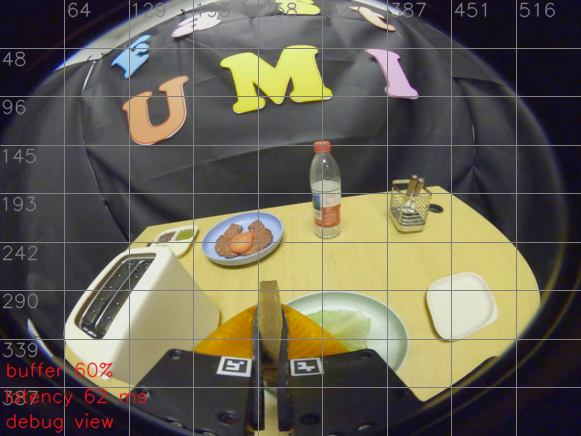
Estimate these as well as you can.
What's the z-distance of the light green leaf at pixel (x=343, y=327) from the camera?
22.1 cm
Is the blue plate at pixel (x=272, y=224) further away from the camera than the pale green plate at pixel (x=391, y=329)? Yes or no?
yes
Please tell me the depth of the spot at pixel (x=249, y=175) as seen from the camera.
70.0 cm
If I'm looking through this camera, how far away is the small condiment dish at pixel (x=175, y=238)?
51.5 cm
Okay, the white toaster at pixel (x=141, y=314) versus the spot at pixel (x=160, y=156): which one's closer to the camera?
the white toaster at pixel (x=141, y=314)
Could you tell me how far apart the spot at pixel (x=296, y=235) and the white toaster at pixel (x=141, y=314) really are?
40.3 cm
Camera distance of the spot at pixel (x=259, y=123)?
61.6 cm
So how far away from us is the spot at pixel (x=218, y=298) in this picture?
31.6 cm
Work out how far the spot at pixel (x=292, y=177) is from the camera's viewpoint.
71.5 cm
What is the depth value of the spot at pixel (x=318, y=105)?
58.5 cm
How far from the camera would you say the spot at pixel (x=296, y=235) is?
48.5 cm
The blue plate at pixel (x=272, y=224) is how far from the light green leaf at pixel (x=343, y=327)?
35.3 cm
